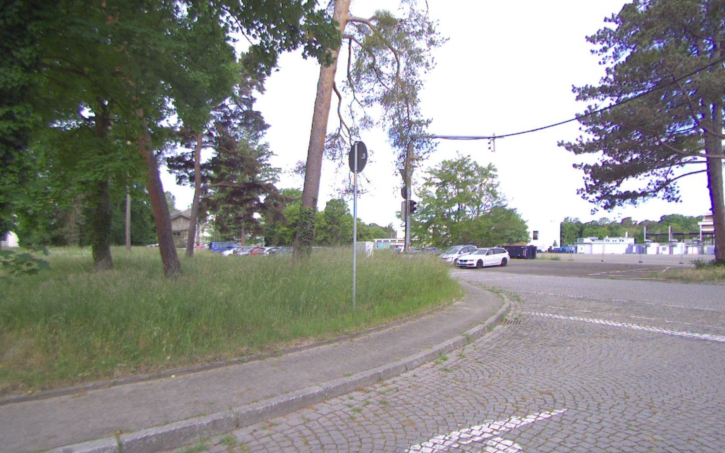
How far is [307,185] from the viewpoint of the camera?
1438 centimetres

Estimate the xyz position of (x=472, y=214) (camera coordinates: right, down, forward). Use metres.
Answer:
(10.54, -1.07, 42.09)

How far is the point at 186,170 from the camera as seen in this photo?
3085cm

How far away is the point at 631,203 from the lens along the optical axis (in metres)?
29.8

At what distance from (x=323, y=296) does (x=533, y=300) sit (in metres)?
7.31

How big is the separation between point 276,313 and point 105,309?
261 cm

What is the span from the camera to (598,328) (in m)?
8.02

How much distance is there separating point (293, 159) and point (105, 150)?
21.0 feet

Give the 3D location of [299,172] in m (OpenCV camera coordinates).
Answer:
(-2.40, -1.95, 16.15)

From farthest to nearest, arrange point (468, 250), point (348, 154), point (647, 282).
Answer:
point (468, 250) > point (647, 282) > point (348, 154)

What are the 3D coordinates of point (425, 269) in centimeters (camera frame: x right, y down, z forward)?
(162, 109, 1124)

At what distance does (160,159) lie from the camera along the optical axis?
28.2 metres

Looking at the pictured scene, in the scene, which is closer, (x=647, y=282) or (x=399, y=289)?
(x=399, y=289)

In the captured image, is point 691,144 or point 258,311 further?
point 691,144

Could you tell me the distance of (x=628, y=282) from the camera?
58.8 ft

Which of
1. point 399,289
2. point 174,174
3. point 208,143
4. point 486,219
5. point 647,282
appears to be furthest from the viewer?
point 486,219

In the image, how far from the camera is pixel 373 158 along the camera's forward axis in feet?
55.5

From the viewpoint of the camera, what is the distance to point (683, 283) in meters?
17.1

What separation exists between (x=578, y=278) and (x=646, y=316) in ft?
33.9

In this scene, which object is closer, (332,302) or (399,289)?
(332,302)

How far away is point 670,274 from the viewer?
21.1m

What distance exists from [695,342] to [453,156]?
38.5 m

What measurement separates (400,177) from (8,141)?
12289mm
